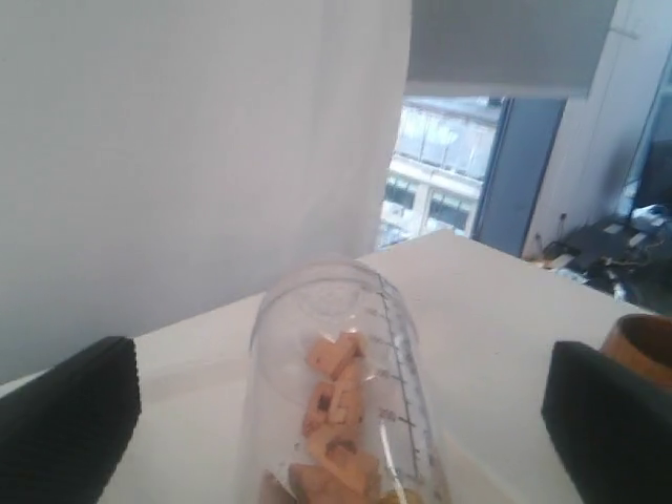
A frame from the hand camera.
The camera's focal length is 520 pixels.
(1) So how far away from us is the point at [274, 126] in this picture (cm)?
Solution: 43 cm
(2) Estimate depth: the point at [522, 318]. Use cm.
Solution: 44 cm
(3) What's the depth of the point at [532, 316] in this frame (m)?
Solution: 0.45 m
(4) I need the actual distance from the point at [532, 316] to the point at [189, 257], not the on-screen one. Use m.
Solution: 0.29 m
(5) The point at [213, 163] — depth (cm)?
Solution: 40 cm
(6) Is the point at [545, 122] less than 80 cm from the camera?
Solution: no
